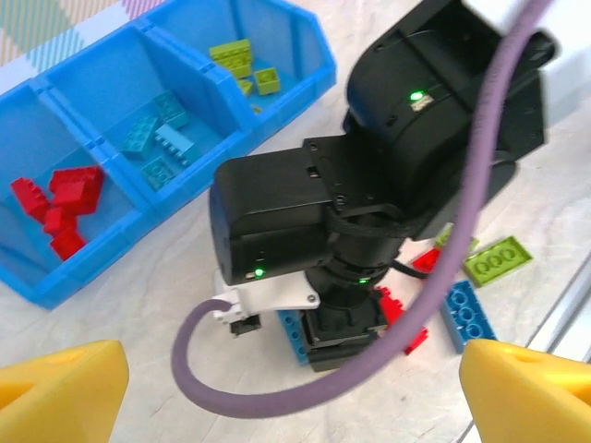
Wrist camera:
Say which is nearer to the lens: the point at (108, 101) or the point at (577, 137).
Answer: the point at (577, 137)
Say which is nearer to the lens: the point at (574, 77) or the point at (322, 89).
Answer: the point at (574, 77)
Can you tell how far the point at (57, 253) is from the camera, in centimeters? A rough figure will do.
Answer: roughly 42 cm
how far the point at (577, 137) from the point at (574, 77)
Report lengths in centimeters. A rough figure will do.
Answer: roughly 41 cm
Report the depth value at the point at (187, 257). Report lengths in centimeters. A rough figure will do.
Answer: roughly 43 cm
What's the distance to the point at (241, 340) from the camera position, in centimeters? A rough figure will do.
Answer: roughly 37 cm
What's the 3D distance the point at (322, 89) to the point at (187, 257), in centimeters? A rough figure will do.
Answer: roughly 29 cm
